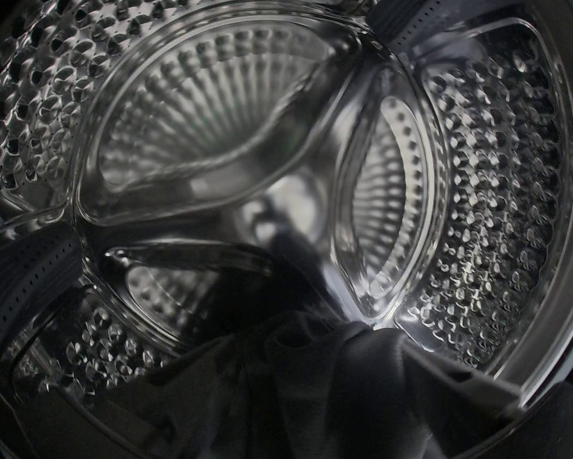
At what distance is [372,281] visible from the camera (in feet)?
0.860

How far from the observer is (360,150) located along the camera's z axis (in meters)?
0.179

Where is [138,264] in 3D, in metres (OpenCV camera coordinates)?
(-0.168, 0.036, 0.175)

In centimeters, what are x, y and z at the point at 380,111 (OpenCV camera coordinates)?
(11.3, -15.1, 19.0)

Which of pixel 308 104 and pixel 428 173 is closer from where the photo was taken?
pixel 308 104

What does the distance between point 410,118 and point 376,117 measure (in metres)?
0.080

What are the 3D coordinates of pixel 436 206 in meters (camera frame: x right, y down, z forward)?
(0.240, -0.041, 0.237)

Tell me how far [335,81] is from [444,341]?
1.161 feet

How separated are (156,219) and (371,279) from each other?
0.290m

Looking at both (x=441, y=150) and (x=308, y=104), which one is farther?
(x=441, y=150)

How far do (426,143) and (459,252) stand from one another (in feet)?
0.563

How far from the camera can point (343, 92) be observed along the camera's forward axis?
0.511 ft

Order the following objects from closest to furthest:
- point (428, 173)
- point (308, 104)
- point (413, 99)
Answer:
1. point (308, 104)
2. point (413, 99)
3. point (428, 173)

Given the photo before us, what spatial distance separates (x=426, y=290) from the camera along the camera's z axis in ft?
0.764

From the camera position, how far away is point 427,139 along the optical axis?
214mm

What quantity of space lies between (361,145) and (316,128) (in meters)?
0.057

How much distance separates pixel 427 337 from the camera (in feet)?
0.660

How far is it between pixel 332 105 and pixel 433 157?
0.635 ft

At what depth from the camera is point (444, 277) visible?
212 mm

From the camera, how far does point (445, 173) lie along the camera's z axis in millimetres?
214

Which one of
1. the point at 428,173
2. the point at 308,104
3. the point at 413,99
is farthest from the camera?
the point at 428,173

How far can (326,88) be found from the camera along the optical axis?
0.497 feet
